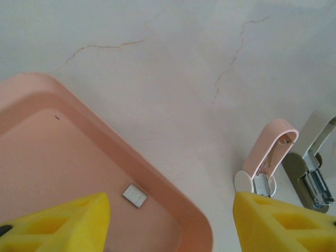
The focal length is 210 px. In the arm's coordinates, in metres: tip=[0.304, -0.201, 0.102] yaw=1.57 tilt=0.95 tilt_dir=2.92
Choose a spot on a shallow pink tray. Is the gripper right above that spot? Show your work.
Shallow pink tray: pixel (174, 199)
Spot straight below the gripper: (141, 214)
Error right in the image ≈ 0.019 m
Error up in the image ≈ 0.008 m
Image right, in the arm's axes = (cos(yaw), sin(yaw)) = (cos(1.57), sin(1.57)) = (0.001, 1.000)
Image up, in the arm's axes = (-sin(yaw), cos(yaw)) = (-1.000, 0.001)
Move = error right · image right + error up · image up = 0.019 · (0.001, 1.000) + 0.008 · (-1.000, 0.001) = (-0.008, 0.019) m
New position = tip + move = (0.304, -0.201) + (-0.008, 0.019) = (0.296, -0.182) m
Distance to move = √((-0.008)² + 0.019²) = 0.021 m
Lined up (within 0.02 m)? 0.021 ≥ 0.02, so no
